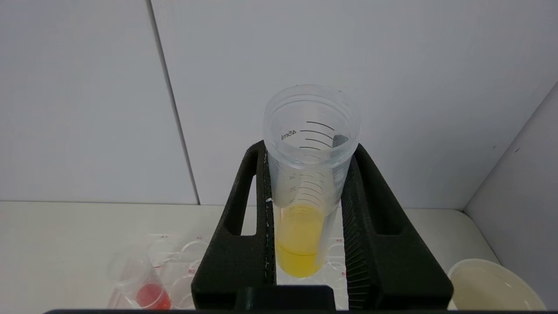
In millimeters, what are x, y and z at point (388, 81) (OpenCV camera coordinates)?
(110, -81, 290)

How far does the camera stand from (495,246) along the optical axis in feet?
1.228

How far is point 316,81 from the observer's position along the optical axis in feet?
0.950

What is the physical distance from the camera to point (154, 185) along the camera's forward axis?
393mm

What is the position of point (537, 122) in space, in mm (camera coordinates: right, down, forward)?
(285, -42, 313)

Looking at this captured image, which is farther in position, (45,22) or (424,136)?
(424,136)

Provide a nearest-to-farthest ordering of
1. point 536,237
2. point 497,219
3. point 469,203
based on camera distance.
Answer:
1. point 536,237
2. point 497,219
3. point 469,203

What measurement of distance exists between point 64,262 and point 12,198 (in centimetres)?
15.7

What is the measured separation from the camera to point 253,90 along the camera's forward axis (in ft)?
0.970

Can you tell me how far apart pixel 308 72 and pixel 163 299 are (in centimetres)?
25.8

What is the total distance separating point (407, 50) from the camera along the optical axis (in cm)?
27.0

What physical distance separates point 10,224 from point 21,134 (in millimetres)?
144

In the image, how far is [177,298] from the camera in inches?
10.99

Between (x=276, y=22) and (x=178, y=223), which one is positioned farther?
(x=178, y=223)

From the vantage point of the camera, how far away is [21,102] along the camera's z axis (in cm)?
30.4

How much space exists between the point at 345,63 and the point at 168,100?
7.38 inches

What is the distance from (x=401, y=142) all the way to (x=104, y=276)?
0.390 m

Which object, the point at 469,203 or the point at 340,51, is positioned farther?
the point at 469,203

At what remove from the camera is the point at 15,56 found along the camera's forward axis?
271 millimetres

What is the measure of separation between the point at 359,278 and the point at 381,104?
27.0 cm

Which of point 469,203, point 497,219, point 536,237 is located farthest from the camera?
point 469,203

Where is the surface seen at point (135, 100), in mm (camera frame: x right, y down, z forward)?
(-156, -64, 303)

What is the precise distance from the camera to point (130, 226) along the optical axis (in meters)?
0.389
